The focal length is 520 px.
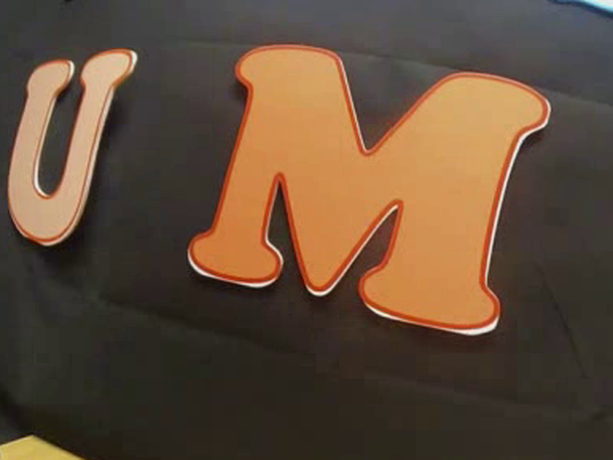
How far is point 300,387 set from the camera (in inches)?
21.53

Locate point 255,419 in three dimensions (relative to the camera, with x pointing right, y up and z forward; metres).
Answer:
(-0.072, -0.244, 0.566)

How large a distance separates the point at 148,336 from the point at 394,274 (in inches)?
12.64

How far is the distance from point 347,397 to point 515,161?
33.8 centimetres

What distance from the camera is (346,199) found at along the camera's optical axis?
20.90 inches

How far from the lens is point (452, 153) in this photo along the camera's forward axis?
1.650 ft

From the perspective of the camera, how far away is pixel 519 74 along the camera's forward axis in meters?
0.496

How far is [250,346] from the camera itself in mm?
564

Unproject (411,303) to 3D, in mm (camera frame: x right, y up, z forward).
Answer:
(106, -84, 504)

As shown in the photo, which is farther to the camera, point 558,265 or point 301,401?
point 301,401

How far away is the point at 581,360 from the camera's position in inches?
17.81

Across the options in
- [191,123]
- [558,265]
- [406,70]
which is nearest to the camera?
[558,265]

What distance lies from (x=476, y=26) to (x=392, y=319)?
382mm

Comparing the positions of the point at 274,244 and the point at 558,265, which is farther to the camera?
the point at 274,244

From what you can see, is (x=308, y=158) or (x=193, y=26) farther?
(x=193, y=26)

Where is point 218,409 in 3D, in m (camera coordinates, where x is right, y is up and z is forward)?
(-0.119, -0.235, 0.581)

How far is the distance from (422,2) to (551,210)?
0.319 meters

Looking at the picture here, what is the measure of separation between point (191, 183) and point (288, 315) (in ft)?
0.687

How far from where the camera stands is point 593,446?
0.443 m

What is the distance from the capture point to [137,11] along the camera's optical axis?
25.91 inches

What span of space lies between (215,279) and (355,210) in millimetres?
184

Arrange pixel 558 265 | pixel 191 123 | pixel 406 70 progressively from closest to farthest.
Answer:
pixel 558 265 < pixel 406 70 < pixel 191 123

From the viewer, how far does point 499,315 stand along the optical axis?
48.0 cm
